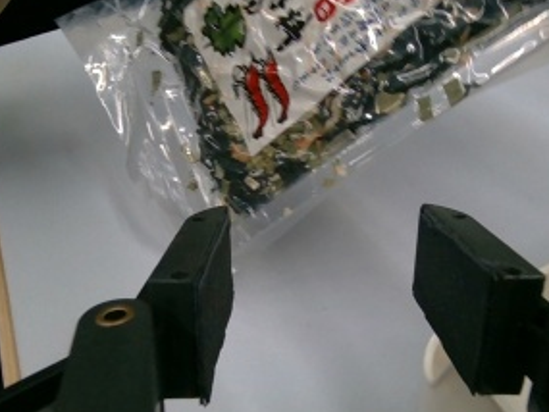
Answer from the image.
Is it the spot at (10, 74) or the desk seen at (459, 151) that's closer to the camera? desk seen at (459, 151)
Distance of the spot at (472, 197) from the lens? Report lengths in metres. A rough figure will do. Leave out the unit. 0.27
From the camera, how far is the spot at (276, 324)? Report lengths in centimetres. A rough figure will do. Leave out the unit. 22
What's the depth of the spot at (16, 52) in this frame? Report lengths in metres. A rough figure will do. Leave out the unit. 0.48
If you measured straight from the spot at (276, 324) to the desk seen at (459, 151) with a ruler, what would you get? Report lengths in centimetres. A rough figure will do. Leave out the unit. 19
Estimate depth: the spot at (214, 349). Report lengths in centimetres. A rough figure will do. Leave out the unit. 8
